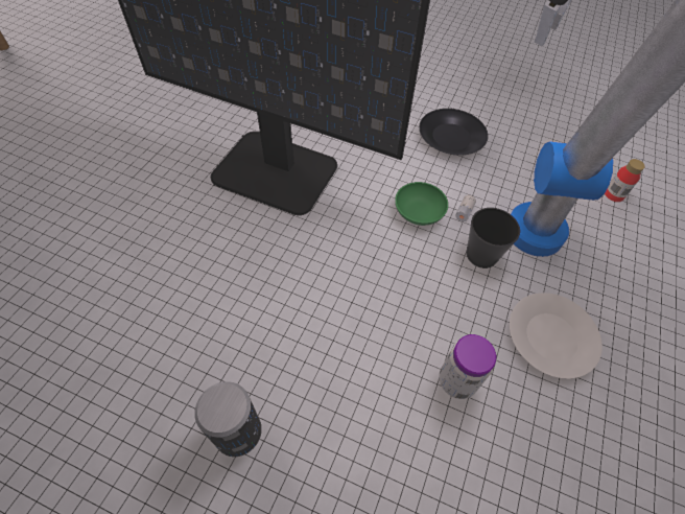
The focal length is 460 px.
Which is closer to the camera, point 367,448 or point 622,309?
point 367,448

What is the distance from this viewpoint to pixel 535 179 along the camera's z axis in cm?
77.6

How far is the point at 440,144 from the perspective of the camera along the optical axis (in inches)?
39.82

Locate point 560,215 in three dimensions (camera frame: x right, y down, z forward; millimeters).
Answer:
(380, -72, 785)

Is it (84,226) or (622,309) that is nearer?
(622,309)

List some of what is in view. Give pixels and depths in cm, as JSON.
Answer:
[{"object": "plate", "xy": [556, 335], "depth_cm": 75.9}, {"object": "cup", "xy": [493, 232], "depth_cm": 83.9}, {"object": "can", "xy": [229, 419], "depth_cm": 56.3}, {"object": "bottle", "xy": [624, 181], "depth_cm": 89.0}]

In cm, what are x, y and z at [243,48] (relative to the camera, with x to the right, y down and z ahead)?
(-15.6, -33.0, 73.5)

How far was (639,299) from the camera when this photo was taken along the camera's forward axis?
0.806 metres

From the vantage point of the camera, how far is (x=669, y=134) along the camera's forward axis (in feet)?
3.482

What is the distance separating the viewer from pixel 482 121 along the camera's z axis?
41.96 inches

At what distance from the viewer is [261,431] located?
667 millimetres

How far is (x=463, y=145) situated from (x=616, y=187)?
325mm

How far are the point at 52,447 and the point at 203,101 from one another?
74.7cm

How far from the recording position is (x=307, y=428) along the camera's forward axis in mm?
676

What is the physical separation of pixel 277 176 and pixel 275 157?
37 millimetres

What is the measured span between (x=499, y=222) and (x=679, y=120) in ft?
2.205

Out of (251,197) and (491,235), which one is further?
(251,197)

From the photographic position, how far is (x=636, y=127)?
580mm
